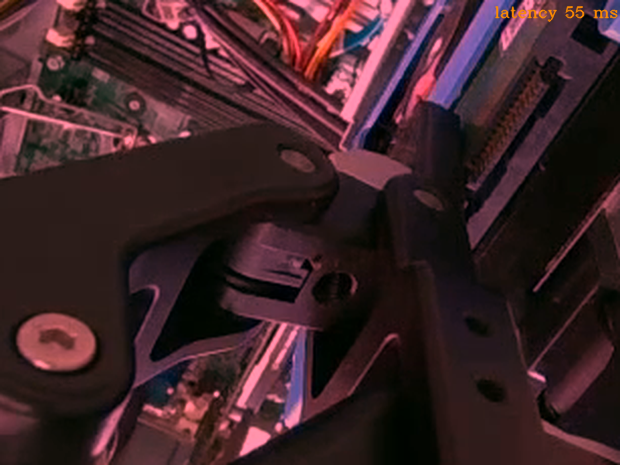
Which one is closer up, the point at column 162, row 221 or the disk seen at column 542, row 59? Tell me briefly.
Pretty sure it's the point at column 162, row 221.
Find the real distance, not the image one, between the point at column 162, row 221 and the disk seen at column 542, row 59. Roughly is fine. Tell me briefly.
About 7 centimeters.
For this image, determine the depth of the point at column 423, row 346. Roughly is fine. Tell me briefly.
I'd say 8 centimeters.
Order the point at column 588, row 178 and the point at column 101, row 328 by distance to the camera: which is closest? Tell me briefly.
The nearer one is the point at column 101, row 328.
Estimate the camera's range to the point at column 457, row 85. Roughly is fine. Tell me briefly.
Around 15 centimeters.
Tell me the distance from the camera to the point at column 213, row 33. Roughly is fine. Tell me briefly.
It's 33 centimeters away.
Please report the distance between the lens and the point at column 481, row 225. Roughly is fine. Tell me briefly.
It's 13 centimeters away.
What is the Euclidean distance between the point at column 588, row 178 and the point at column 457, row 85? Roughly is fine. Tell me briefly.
~4 centimeters
